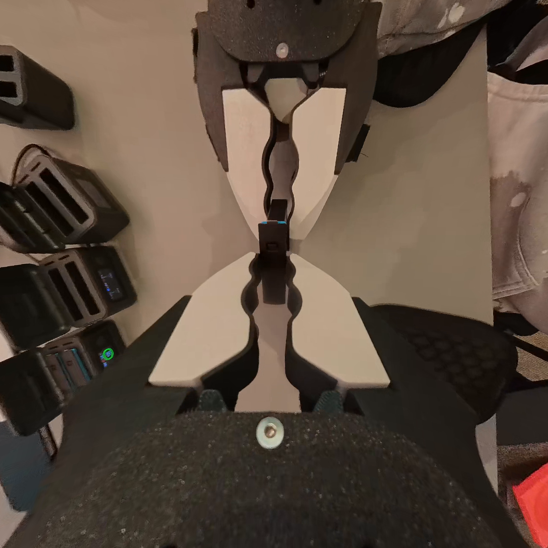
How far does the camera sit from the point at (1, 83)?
201 mm.
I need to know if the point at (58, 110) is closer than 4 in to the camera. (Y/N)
N.
